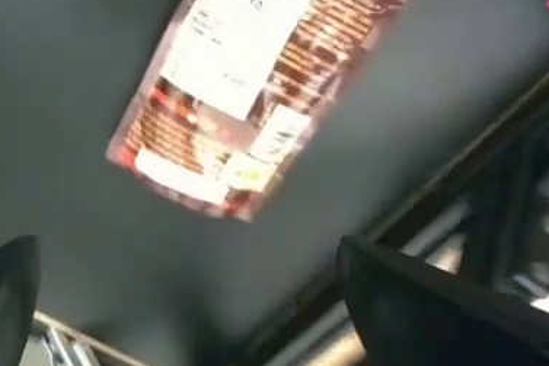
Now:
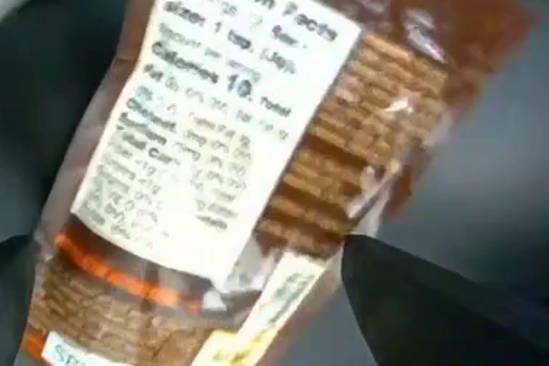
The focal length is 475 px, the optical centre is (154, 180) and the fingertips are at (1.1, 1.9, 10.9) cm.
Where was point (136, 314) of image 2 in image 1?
[190, 134]
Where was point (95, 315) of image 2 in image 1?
[167, 134]
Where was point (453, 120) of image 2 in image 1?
[378, 32]
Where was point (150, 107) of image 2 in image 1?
[208, 12]
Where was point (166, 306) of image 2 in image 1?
[209, 132]
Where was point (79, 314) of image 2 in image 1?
[158, 133]
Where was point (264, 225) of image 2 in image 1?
[268, 86]
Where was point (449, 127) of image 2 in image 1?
[376, 35]
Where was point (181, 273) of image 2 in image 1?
[219, 111]
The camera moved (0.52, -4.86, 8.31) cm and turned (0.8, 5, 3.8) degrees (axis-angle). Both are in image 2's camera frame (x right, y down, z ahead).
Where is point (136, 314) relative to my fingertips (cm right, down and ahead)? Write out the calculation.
In image 1: (190, 134)
Lens distortion: small
With the camera's turn undone = (190, 134) rotated by (-0.8, -5, -3.8) degrees = (146, 140)
Disparity in y = 140 - 314 = -174 px
Pixels from centre = 140 - 180 = -40 px
Depth = (focal length * move down - pixels from centre * move ahead) / disparity = (475 * (-4.86) - (-40) * 8.31) / (-174) = (-2308.5 - (-332.4)) / (-174) = -1976.1 / (-174) = 11.4 cm
Right of the camera = (x - centre x) * depth / focal length = (136 - 154) * 11.4 / 475 = -0.4 cm
Down from the camera = (y - centre y) * depth / focal length = (314 - 180) * 11.4 / 475 = 3.2 cm
Offset = (right, down, depth) - fingertips = (-0.4, 3.2, 11.4) - (1.1, 1.9, 10.9) = (-1.5, 1.3, 0.5) cm
Between the fingers? maybe
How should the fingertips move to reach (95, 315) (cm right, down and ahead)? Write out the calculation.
In image 1: (167, 134)
Lens distortion: small
With the camera's turn undone = (167, 134) rotated by (-0.8, -5, -3.8) degrees = (123, 141)
Disparity in y = 141 - 315 = -174 px
Pixels from centre = 141 - 180 = -39 px
Depth = (focal length * move down - pixels from centre * move ahead) / disparity = (475 * (-4.86) - (-39) * 8.31) / (-174) = (-2308.5 - (-324.09)) / (-174) = -1984.41 / (-174) = 11.4 cm
Right of the camera = (x - centre x) * depth / focal length = (95 - 154) * 11.4 / 475 = -1.4 cm
Down from the camera = (y - centre y) * depth / focal length = (315 - 180) * 11.4 / 475 = 3.2 cm
Offset = (right, down, depth) - fingertips = (-1.4, 3.2, 11.4) - (1.1, 1.9, 10.9) = (-2.5, 1.3, 0.5) cm
Between the fingers? maybe
